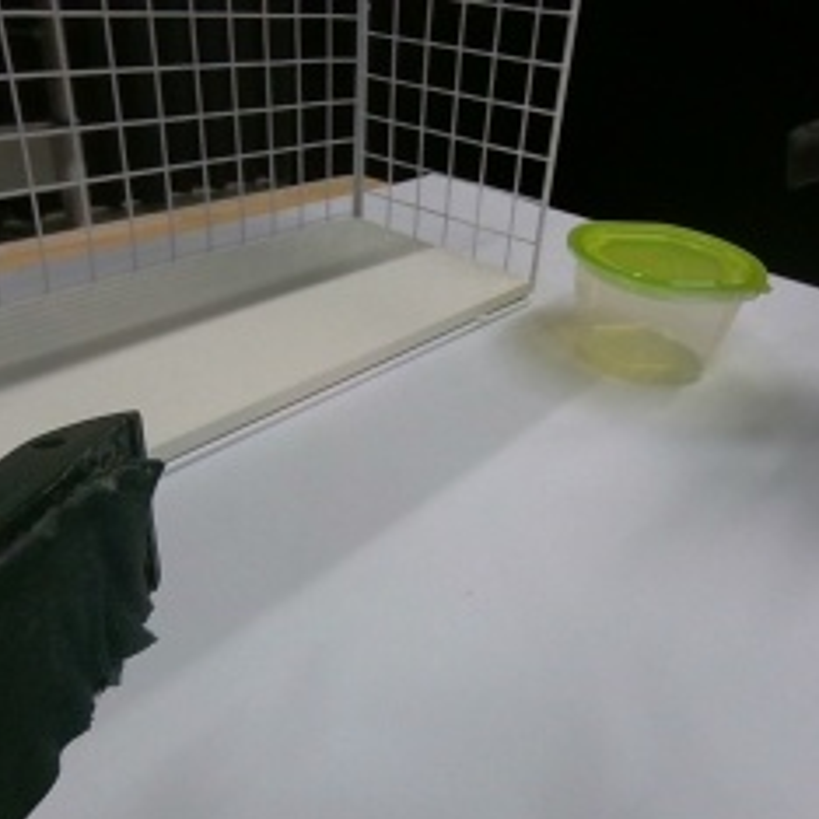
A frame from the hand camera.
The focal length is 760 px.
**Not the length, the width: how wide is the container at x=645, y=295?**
8.4 cm

